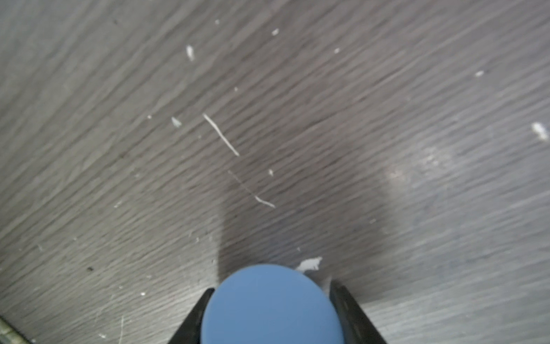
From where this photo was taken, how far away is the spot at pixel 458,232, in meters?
Close to 0.078 m.
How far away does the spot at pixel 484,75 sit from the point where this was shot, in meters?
Roughly 0.060 m from the viewpoint.
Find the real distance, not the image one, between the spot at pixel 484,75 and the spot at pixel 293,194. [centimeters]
Looks like 6.3 cm.
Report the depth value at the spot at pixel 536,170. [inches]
About 2.6 in from the camera.
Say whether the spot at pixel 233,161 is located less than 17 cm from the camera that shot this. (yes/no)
Yes.
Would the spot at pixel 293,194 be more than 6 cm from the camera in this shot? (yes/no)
Yes.
